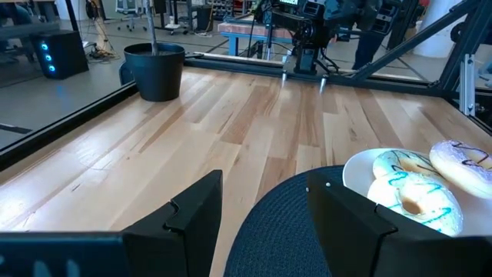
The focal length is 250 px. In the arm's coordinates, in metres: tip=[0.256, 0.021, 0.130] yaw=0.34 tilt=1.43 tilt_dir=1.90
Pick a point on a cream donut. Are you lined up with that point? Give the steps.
Cream donut: at (462, 161)
Spot straight below the gripper: below the picture
Offset right in the picture ≈ 0.237 m
Offset up in the picture ≈ 0.149 m
Picture right, in the arm's axes = (cos(yaw), sin(yaw)) = (cos(0.34), sin(0.34)) = (0.943, 0.333)
Picture up, in the arm's axes = (-sin(yaw), cos(yaw)) = (-0.333, 0.943)
Move = offset right * picture right + offset up * picture up = 0.237 * (0.943, 0.333) + 0.149 * (-0.333, 0.943) = (0.174, 0.219) m
Goal = tip + move = (0.256, 0.021) + (0.174, 0.219) = (0.430, 0.240) m
Distance to move = sqrt(0.174^2 + 0.219^2) = 0.280 m
Lined up (within 0.02 m)? 0.280 >= 0.02, so no
